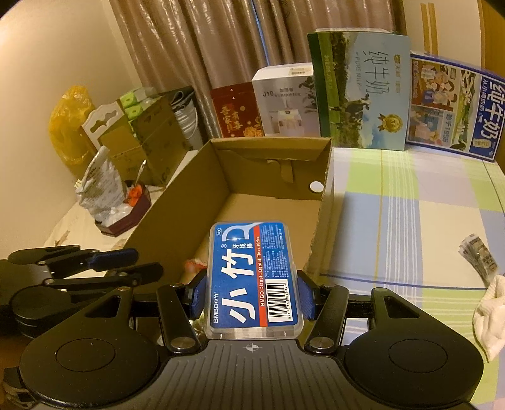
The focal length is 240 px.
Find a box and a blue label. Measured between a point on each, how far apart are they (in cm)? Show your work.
Box: at (284, 93), depth ~ 45.0 cm
Blue label: at (251, 285), depth ~ 11.6 cm
Gap across the image ~ 30.8 cm
Depth gap = 45.0 - 11.6 = 33.4 cm
Total distance = sqrt(gap across the image**2 + depth gap**2) = sqrt(30.8**2 + 33.4**2) = 45.4 cm
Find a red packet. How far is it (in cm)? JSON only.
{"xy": [235, 107], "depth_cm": 52.0}
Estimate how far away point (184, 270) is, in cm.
37.0
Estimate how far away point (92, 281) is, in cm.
13.7
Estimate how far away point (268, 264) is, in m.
0.126
